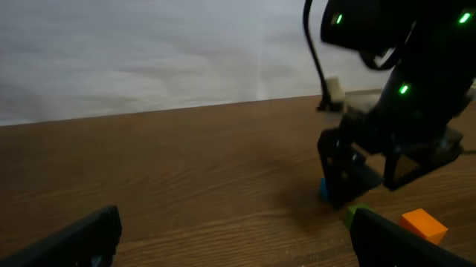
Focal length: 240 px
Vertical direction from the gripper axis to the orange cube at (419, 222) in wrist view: down
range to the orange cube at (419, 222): 23.6 cm
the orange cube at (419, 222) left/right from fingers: right: 18.0 cm
